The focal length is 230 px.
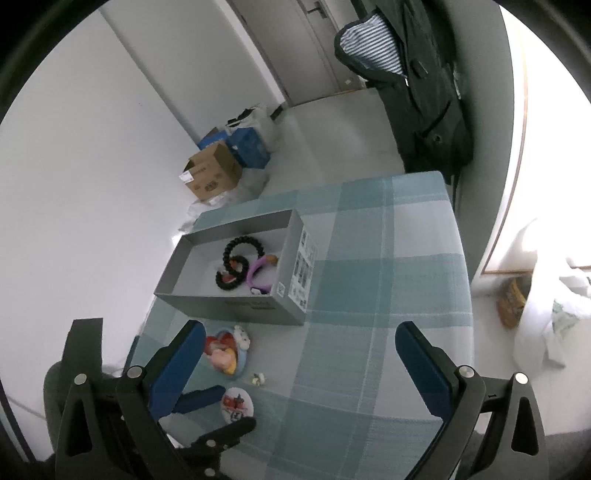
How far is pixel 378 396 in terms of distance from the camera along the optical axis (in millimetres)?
145

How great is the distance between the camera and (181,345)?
3.04 inches

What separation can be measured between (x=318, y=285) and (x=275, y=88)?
99.89 inches

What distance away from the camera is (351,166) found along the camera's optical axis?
1048 millimetres

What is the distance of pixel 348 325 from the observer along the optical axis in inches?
7.62

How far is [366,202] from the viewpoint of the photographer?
274 mm

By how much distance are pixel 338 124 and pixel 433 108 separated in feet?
4.26

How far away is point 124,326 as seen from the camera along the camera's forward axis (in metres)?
0.81

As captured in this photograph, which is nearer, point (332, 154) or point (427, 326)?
point (427, 326)

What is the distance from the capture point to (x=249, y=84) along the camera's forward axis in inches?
64.59

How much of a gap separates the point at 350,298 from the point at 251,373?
4.80 inches

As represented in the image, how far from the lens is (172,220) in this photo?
107.9 centimetres

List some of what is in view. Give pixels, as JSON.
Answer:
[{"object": "black beaded bracelet", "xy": [235, 263]}, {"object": "purple band", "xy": [256, 273]}]

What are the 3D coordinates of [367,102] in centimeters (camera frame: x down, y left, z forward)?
(-127.6, -54.2, 152.2)

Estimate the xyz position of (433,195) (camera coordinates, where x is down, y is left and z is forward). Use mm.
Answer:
(-72, -156, 232)

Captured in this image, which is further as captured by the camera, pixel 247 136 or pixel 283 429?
pixel 247 136

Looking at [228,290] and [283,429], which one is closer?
[283,429]

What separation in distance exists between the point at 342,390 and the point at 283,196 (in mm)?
292
